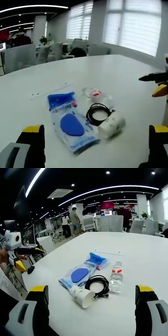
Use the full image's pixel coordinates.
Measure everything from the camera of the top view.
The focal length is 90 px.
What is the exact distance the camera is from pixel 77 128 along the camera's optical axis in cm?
30.6

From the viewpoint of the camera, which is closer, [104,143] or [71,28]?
[104,143]

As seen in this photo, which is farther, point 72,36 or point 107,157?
point 72,36

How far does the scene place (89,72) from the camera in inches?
30.62

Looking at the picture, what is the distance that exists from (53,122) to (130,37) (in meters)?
2.610

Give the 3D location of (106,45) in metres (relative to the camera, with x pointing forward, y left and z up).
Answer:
(2.740, -0.709, 1.288)

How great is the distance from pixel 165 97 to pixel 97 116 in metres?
0.543

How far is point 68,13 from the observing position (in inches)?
155.61

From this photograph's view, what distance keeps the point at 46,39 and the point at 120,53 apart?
3.125 meters

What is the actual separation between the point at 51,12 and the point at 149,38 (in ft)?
18.217

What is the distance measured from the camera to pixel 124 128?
30.7 cm

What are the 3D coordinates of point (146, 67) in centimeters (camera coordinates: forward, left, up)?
(107.4, -90.1, 24.0)

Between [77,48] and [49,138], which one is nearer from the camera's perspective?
[49,138]

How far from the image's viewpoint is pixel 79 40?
2878 mm

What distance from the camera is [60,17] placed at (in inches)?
181.14

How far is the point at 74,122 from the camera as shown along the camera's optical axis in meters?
0.326

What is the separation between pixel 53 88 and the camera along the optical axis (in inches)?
21.79
